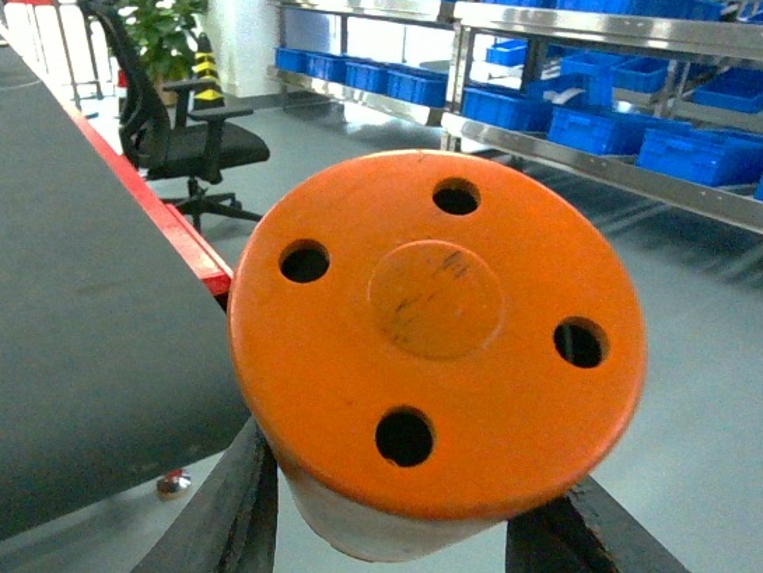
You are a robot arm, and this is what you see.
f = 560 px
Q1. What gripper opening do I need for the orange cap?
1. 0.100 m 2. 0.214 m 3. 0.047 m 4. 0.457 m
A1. 3

